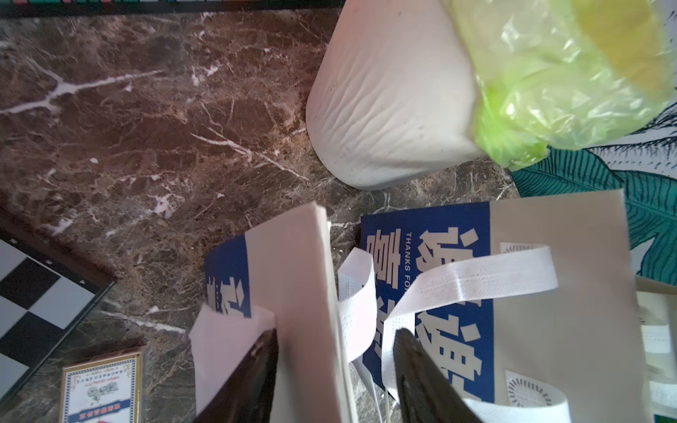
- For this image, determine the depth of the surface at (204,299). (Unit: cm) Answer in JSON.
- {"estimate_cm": 28.8}
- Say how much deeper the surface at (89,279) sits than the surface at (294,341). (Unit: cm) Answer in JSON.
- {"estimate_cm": 14.3}
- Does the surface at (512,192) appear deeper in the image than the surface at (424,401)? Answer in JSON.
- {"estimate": true}
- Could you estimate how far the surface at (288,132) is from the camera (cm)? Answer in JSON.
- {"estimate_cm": 37.4}
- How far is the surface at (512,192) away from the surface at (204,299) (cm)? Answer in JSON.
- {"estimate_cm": 68.7}
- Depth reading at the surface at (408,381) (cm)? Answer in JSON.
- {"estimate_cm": 7.9}
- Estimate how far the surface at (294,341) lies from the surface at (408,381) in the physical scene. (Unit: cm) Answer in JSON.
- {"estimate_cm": 4.1}
